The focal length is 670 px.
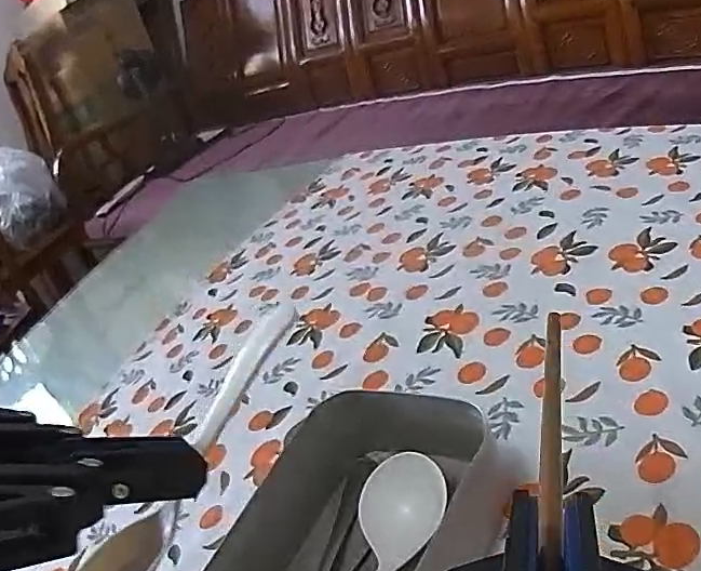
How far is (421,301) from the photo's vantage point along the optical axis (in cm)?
56.5

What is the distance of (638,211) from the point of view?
1.800ft

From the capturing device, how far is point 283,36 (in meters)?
1.85

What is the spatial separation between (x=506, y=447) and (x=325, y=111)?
4.875 ft

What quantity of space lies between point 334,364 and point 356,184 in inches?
14.92

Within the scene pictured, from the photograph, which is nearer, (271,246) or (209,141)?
(271,246)

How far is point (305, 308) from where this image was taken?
2.097 feet

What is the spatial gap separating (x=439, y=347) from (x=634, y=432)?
0.586 feet

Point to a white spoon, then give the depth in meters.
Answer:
[398,498], 0.364 meters

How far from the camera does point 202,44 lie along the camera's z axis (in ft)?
6.84

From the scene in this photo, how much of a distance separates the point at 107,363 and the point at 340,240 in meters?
0.31

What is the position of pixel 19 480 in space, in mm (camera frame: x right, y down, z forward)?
(-105, 54, 181)

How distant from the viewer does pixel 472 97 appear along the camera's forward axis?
1.39 meters

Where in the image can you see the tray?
(252,549)

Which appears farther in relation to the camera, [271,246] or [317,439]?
[271,246]

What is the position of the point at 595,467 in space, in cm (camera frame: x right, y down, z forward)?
(13.6, 10.3, 34.6)

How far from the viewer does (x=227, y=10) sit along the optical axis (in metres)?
1.96

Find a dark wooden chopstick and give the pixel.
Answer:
(550, 400)

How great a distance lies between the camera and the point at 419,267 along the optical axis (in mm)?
614

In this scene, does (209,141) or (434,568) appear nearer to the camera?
(434,568)
